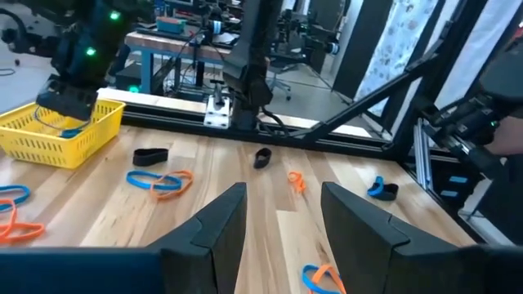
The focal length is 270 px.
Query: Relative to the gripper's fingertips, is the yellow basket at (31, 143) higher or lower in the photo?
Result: The yellow basket at (31, 143) is higher in the photo.
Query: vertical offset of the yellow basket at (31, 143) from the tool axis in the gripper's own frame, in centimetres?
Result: Move 5.5 cm down.
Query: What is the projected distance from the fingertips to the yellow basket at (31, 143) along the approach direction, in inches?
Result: About 9.0 in along the axis.
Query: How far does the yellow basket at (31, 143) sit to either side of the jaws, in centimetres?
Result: Estimate: 31.6 cm left.
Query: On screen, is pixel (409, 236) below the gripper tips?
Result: Yes.
